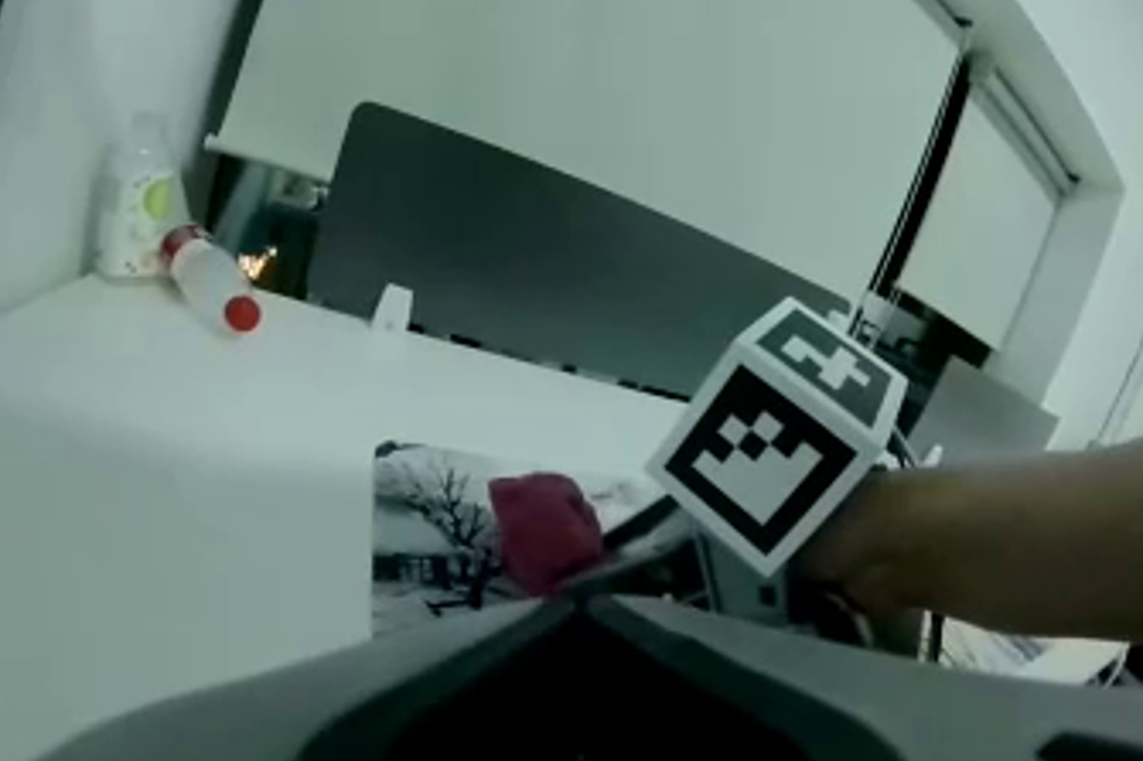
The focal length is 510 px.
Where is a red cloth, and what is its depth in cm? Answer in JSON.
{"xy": [551, 527], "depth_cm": 27.5}
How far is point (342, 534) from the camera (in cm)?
28.2
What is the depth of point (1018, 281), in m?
1.403
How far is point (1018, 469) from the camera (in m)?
0.165
